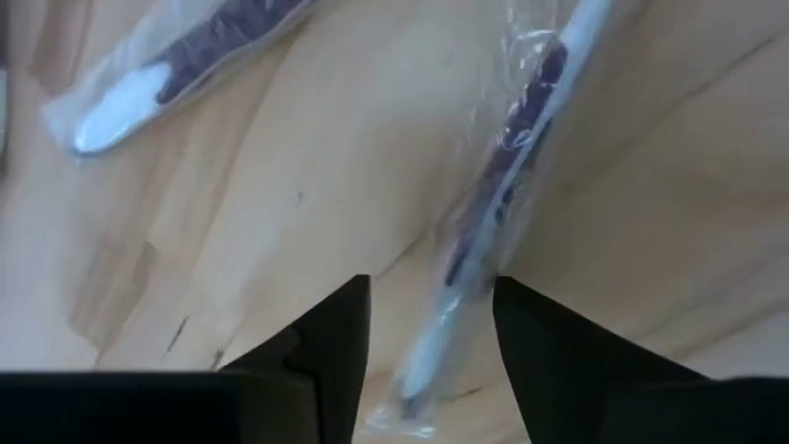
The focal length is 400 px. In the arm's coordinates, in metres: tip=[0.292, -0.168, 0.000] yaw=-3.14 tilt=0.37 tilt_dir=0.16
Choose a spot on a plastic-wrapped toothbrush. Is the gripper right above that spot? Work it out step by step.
Plastic-wrapped toothbrush: pixel (493, 210)
Where the gripper would land: (444, 271)
Offset right in the image ≈ 0.012 m
Offset up in the image ≈ 0.022 m
Image right, in the arm's axes = (cos(yaw), sin(yaw)) = (cos(-3.14), sin(-3.14)) = (-1.000, -0.002)
Image up, in the arm's axes = (-sin(yaw), cos(yaw)) = (0.002, -1.000)
Move = offset right * image right + offset up * image up = 0.012 * (-1.000, -0.002) + 0.022 * (0.002, -1.000) = (-0.012, -0.022) m
Target = tip + move = (0.292, -0.168) + (-0.012, -0.022) = (0.280, -0.190) m
Length of the move = sqrt((-0.012)^2 + (-0.022)^2) = 0.025 m
Lined up (within 0.02 m)? 0.025 >= 0.02, so no
